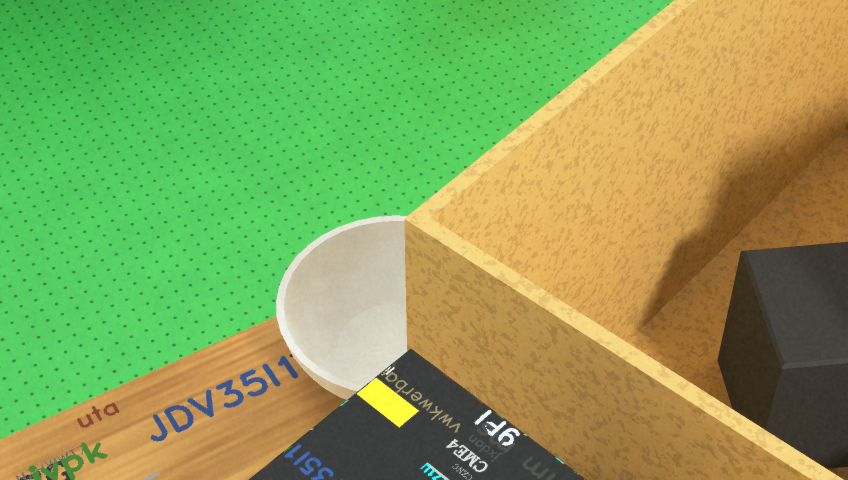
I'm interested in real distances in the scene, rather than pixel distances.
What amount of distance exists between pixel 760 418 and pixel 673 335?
73 millimetres

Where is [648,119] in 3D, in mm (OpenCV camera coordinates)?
(77, -41, 527)

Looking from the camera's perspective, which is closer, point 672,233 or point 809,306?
point 809,306

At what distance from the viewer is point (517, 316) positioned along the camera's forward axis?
1.404ft

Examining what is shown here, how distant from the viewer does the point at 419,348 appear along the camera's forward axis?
477mm

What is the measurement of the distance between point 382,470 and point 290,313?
26.3cm

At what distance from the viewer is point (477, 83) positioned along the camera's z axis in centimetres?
183.2

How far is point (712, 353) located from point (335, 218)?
108.5cm

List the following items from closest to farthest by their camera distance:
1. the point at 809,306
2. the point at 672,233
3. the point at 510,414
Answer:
1. the point at 510,414
2. the point at 809,306
3. the point at 672,233

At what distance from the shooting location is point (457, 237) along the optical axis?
0.43 m

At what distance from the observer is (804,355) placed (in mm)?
532

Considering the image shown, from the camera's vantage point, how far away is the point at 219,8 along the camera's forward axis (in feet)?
6.34

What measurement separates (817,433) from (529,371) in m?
0.17

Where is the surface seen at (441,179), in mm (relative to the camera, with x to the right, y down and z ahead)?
(20, -68, 1721)

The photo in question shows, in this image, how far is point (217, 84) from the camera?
1.83 meters

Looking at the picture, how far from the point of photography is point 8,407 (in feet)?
4.94

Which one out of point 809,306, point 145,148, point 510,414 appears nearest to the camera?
point 510,414

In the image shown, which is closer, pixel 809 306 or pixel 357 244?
pixel 809 306

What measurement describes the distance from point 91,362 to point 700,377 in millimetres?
1037

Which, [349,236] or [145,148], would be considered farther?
[145,148]

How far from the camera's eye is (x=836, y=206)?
675 millimetres

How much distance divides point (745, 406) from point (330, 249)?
0.18m

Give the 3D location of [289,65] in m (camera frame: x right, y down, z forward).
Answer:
(-0.162, -0.211, 1.856)
